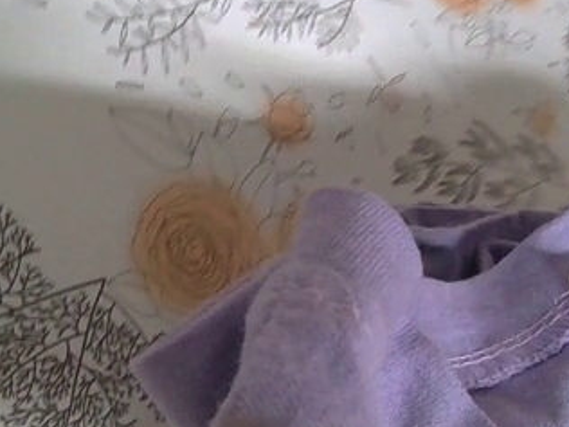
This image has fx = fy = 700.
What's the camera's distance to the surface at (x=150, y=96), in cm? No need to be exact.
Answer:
about 20 cm
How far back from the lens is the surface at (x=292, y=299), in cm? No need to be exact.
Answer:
about 8 cm
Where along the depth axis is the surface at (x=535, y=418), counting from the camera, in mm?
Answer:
about 152 mm
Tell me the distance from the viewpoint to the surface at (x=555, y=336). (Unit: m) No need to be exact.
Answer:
about 0.16 m
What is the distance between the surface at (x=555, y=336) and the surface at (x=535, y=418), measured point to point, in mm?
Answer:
about 20 mm
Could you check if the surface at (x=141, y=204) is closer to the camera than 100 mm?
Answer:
nope
